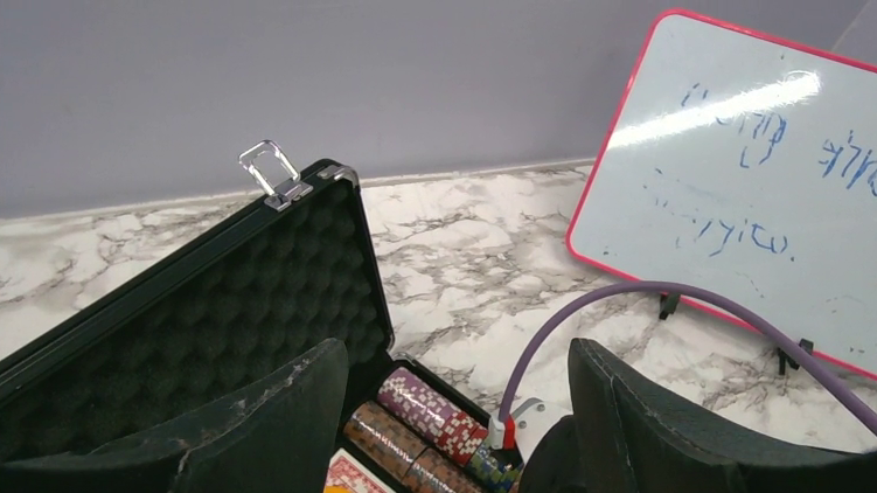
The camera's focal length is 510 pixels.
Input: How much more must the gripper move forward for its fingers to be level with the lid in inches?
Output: roughly 5.4 inches
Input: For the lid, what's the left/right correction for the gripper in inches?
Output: 5.4 inches left
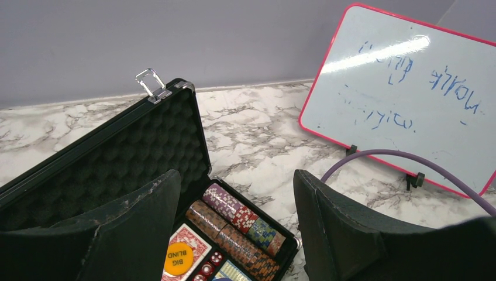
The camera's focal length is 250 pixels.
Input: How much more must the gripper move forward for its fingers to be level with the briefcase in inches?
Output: roughly 5.5 inches
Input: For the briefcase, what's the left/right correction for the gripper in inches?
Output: 5.1 inches left
